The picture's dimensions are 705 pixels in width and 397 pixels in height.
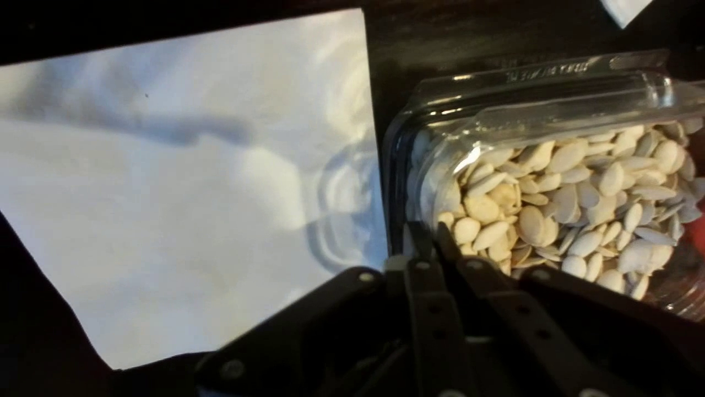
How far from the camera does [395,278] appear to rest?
0.129 meters

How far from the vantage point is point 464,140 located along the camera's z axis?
16.3cm

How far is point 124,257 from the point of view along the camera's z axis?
197 millimetres

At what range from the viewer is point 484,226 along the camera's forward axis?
18.4cm

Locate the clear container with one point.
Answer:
(542, 78)

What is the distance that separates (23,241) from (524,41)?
25.0 cm

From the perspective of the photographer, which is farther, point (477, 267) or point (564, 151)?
point (564, 151)

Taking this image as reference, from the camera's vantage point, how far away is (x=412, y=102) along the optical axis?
19.5 centimetres

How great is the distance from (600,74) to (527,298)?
161 millimetres

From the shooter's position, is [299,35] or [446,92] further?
[446,92]

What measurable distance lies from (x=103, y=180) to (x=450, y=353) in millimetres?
166

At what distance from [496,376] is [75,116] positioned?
0.176m

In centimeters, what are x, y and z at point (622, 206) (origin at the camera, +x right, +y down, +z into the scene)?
(13.2, 0.3, 19.9)

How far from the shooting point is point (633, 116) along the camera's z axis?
7.03 inches

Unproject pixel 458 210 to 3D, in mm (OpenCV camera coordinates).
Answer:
(45, 4, 177)

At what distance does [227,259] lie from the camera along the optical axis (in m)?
0.212

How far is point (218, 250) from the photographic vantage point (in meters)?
0.208

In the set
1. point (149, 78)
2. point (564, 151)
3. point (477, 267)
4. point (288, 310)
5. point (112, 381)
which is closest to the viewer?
point (288, 310)
